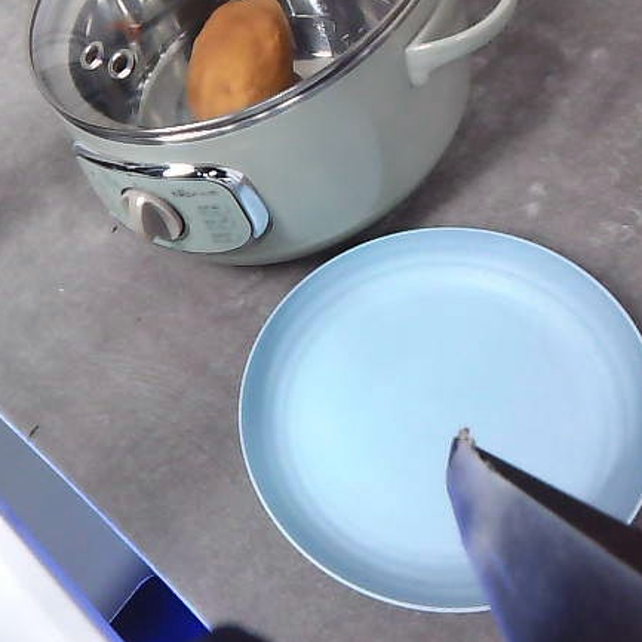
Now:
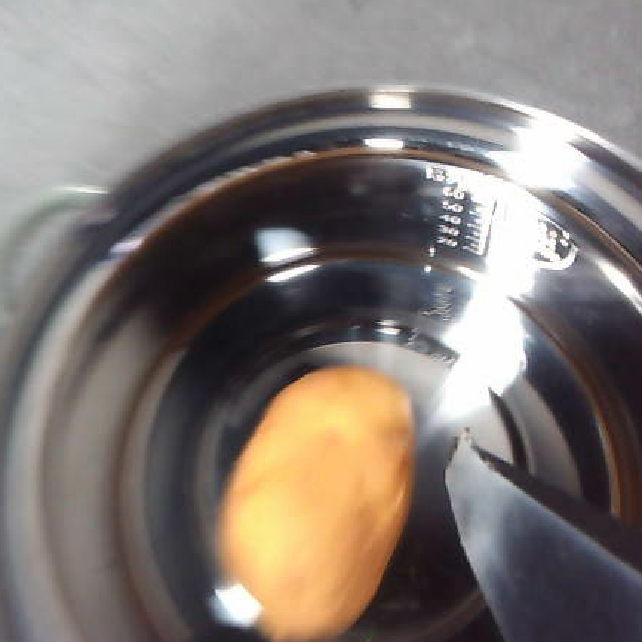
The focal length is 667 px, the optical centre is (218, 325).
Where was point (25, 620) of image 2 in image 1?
[77, 109]
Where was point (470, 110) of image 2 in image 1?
out of view
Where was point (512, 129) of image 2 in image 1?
out of view
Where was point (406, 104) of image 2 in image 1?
out of view
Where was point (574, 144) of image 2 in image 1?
out of view
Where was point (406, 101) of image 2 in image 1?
out of view
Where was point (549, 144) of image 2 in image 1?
out of view
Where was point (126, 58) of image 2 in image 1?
out of view
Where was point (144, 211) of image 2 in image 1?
out of view
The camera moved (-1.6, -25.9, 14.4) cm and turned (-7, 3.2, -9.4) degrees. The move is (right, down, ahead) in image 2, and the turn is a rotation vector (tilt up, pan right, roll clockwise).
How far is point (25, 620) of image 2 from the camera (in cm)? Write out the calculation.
Match in image 1: (77, 109)
Lens distortion: small
With the camera's turn undone = (77, 109) rotated by (7, -3.2, 9.4) degrees = (76, -13)
Disparity in y = -13 - 620 = -633 px
Pixels from centre = -13 - 325 = -338 px
Depth = (focal length · move down - pixels from centre · move ahead) / disparity = (667 · (-25.9) - (-338) · 14.4) / (-633) = (-17275.3 - (-4867.2)) / (-633) = -12408.1 / (-633) = 19.6 cm
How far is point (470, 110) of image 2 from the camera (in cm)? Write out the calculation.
Match in image 1: out of view, so can't triangulate
Estimated depth ≈ 21.2 cm
